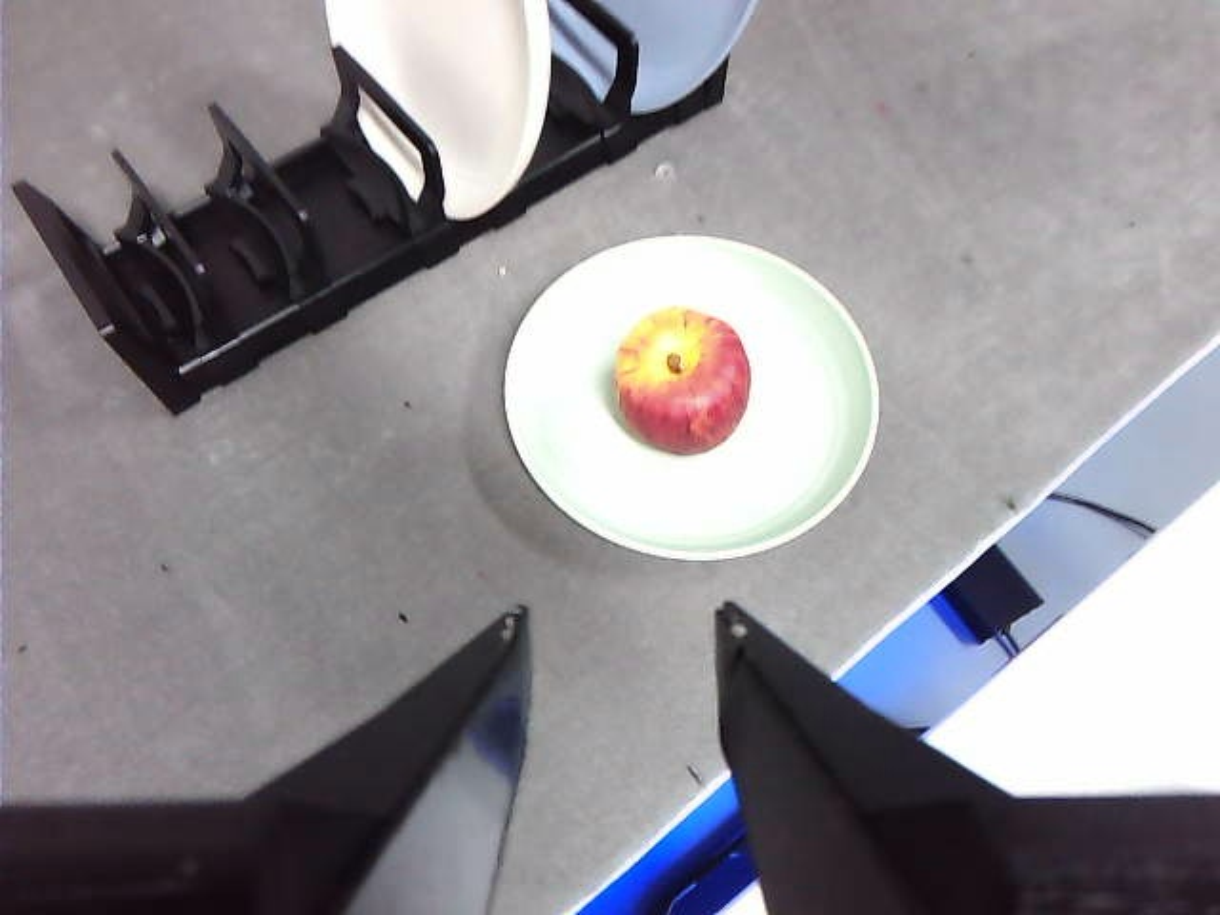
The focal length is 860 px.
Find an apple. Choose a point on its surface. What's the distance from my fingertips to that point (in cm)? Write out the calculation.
Where the fingertips would meet: pixel (630, 666), depth: about 12.3 cm
Apple: pixel (679, 363), depth: about 42.2 cm
Forward = object depth - fingertip depth = 42.2 - 12.3 = 29.9 cm
Right of the fingertips: about 2.6 cm
Down from the fingertips: about -7.7 cm
Straight-line distance = sqrt(forward^2 + right^2 + down^2) = sqrt(29.9^2 + 2.6^2 + (-7.7)^2) = 31.0 cm
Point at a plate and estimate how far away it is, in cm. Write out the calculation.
Location: (752, 494)
Edges: (506, 398), (877, 398)
Apparent span = 877 - 506 = 371 px
Actual span: about 20.1 cm
Depth = focal length * actual span / apparent span = 860 * 20.1 / 371 = 46.6 cm
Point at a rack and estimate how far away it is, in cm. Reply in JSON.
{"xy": [204, 286], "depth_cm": 43.9}
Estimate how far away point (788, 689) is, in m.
0.099
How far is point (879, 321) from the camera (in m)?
0.511
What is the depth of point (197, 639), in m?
0.425
